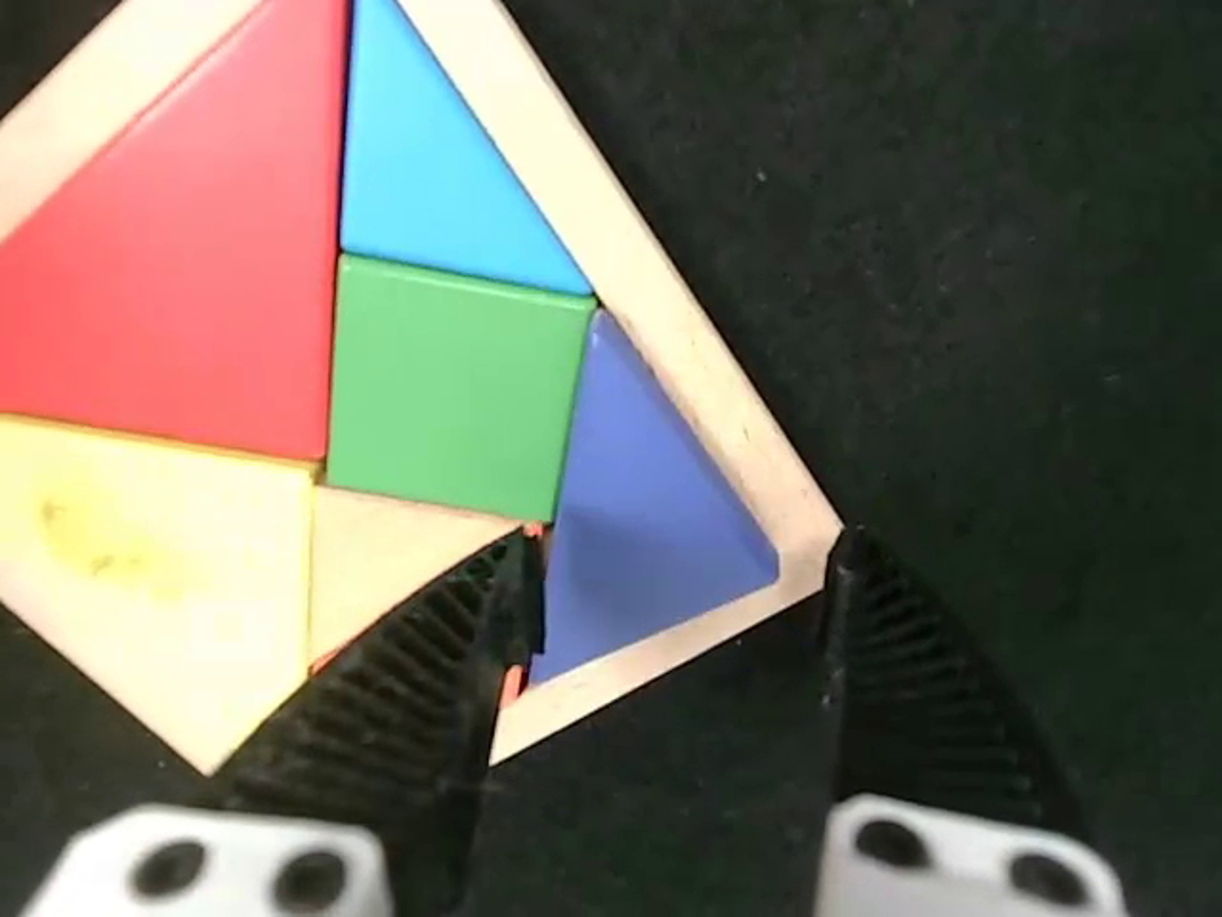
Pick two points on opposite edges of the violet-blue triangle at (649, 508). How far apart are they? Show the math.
True size ≈ 3.2 cm
Endpoints: (562, 496), (757, 524)
Size in the image = √((757 - 562)² + (524 - 496)²) = 197 px
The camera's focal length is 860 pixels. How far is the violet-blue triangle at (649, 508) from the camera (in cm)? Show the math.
Depth = focal length · true size / size in the image = 860 · 3.2 / 197 = 14.0 cm
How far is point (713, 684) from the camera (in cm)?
15.9
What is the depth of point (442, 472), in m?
0.138
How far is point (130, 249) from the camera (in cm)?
12.3
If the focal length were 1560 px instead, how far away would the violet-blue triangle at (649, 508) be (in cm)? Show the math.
Depth = focal length · true size / size in the image = 1560 · 3.2 / 197 = 25.3 cm
